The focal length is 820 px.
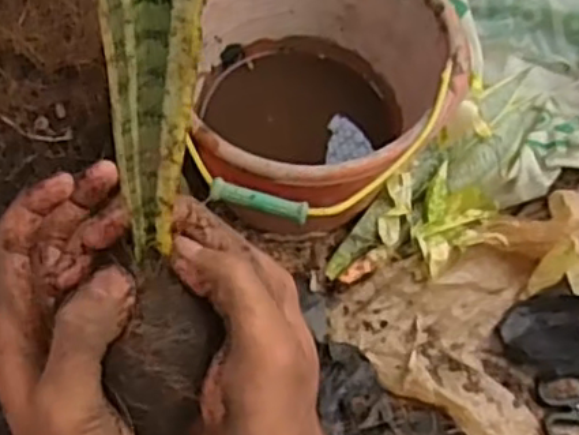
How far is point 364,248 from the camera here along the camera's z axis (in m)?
0.822

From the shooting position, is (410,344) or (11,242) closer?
(11,242)

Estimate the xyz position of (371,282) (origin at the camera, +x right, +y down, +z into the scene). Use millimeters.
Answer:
(78, 65, 826)

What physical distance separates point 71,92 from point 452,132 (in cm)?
39.6

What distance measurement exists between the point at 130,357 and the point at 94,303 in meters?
0.024

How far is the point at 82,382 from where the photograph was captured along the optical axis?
290mm

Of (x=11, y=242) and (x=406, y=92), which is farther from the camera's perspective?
(x=406, y=92)

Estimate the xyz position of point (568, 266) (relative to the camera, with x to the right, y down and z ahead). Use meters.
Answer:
(0.261, 0.047, 0.828)

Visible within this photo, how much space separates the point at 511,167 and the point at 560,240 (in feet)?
0.310

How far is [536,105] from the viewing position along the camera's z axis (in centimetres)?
94.4

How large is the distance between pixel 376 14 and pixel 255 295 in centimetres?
58.8

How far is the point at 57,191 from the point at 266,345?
11.7cm

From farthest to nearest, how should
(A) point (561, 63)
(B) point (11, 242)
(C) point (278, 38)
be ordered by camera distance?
(A) point (561, 63) → (C) point (278, 38) → (B) point (11, 242)

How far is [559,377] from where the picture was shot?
2.634 ft

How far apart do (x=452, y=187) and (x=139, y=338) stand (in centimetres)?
61.9

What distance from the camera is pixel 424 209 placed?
0.858 m

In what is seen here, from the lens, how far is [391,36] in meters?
0.837

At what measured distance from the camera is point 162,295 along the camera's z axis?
0.310 m

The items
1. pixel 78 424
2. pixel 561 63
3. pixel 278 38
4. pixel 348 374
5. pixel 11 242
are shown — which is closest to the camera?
pixel 78 424

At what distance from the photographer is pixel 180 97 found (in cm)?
26.3

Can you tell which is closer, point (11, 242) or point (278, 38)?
point (11, 242)

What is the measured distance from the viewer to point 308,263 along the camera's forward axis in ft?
2.640

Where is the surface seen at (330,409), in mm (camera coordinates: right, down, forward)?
(37, 180, 775)
